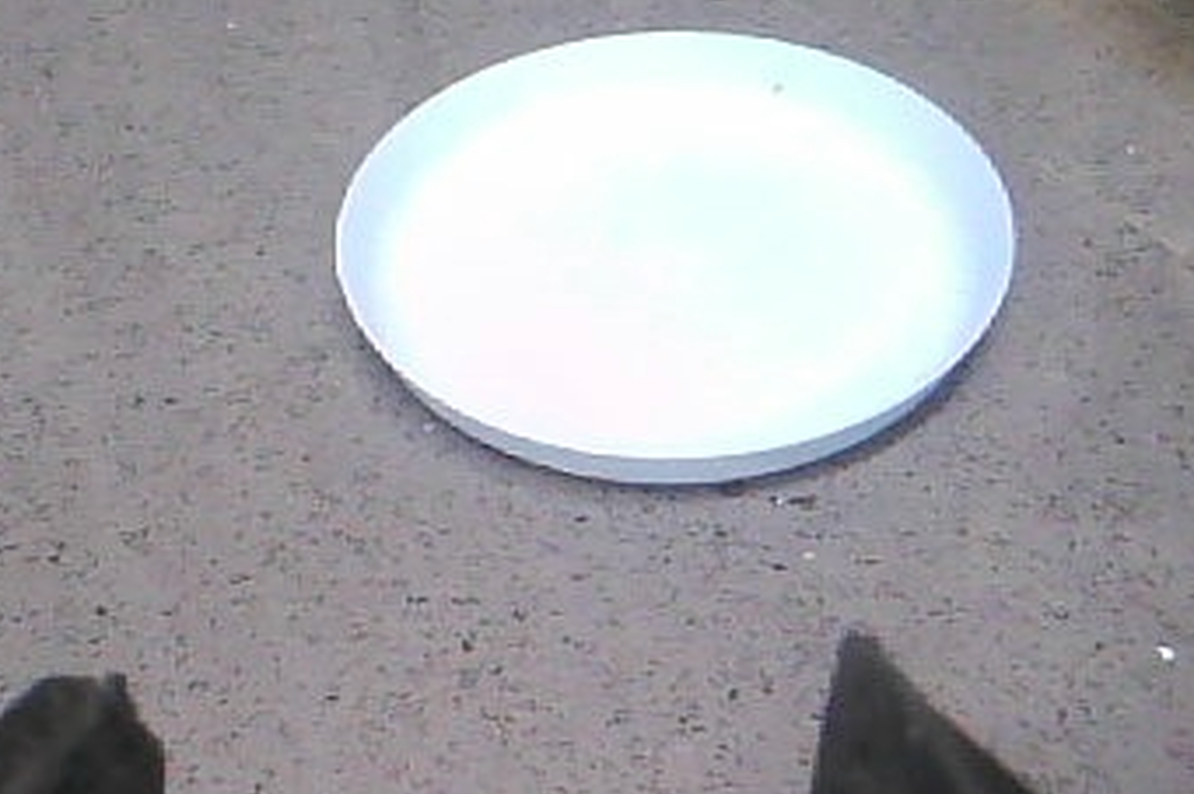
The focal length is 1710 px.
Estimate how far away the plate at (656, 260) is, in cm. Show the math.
Real size ≈ 17.9 cm
Edge pixels: (337, 257), (1010, 257)
Size in pixels = 1010 - 337 = 673 px
Depth = focal length × real size / size in pixels = 1710 × 17.9 / 673 = 45.5 cm
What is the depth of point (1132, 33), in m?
0.55
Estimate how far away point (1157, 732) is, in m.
0.36
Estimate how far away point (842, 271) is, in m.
0.47
